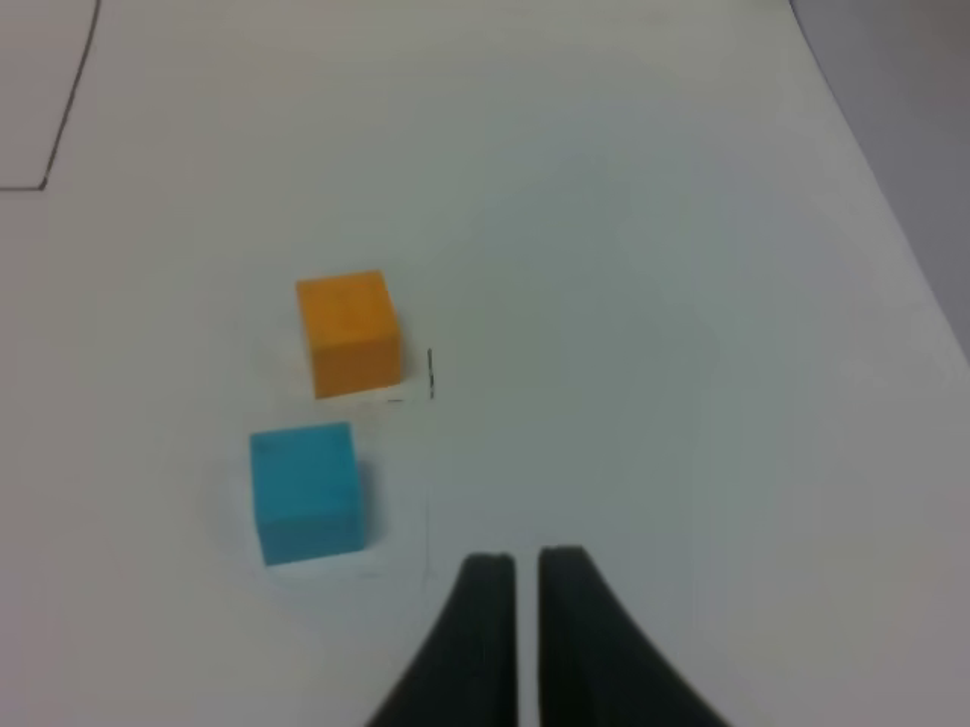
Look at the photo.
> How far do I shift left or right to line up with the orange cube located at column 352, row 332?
left: 0.061m
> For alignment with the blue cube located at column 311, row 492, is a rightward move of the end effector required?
no
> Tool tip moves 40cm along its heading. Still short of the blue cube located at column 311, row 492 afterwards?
no
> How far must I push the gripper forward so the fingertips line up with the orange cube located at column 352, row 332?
0.282m
